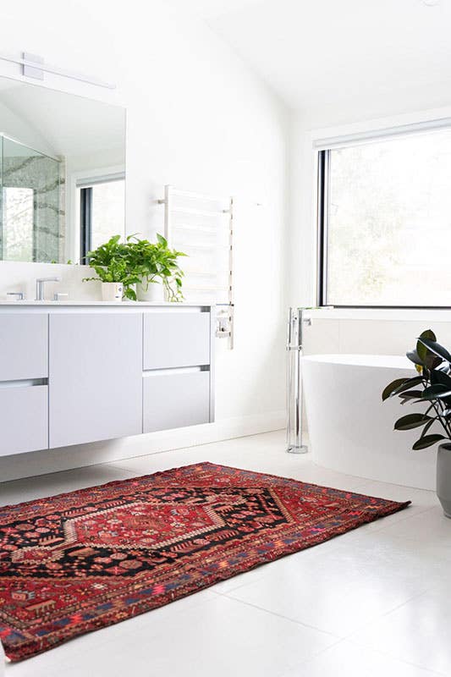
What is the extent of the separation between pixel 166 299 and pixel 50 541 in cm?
200

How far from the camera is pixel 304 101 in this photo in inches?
216

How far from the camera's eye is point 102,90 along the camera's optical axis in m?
4.24

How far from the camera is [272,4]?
15.0 feet

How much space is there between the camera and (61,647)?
1981 millimetres

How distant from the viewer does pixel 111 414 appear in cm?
370

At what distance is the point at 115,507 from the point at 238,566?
904mm

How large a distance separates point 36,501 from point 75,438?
0.34 meters

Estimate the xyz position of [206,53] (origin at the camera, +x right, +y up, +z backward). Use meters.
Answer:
(-0.13, 1.86, -4.89)

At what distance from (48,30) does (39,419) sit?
6.76 ft

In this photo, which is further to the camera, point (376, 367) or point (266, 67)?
point (266, 67)

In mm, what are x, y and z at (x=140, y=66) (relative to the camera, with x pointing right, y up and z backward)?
(-510, 1625, -4461)

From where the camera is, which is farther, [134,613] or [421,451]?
[421,451]

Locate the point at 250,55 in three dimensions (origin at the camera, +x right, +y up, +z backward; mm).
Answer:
(168, 1933, -5102)

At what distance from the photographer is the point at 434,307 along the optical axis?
16.3ft

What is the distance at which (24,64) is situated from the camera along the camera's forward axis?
150 inches

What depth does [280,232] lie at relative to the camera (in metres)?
5.61

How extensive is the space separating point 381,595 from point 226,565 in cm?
54

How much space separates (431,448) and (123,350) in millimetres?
1610

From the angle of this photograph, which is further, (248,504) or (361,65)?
(361,65)

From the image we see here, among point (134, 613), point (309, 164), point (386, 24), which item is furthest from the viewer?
point (309, 164)

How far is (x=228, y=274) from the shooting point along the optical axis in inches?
201

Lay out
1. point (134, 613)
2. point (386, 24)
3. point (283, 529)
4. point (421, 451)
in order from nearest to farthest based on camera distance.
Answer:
point (134, 613), point (283, 529), point (421, 451), point (386, 24)
